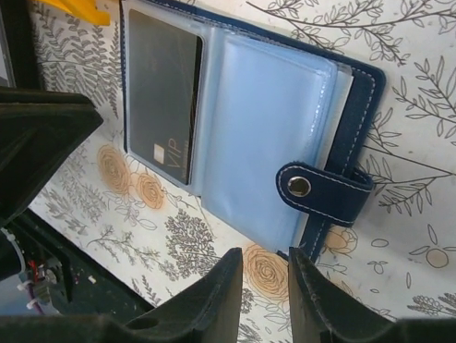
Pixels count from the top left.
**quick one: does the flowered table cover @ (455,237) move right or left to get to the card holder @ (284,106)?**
left

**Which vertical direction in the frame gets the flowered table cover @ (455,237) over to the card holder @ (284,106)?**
up

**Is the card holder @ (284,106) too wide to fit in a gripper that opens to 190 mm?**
No.

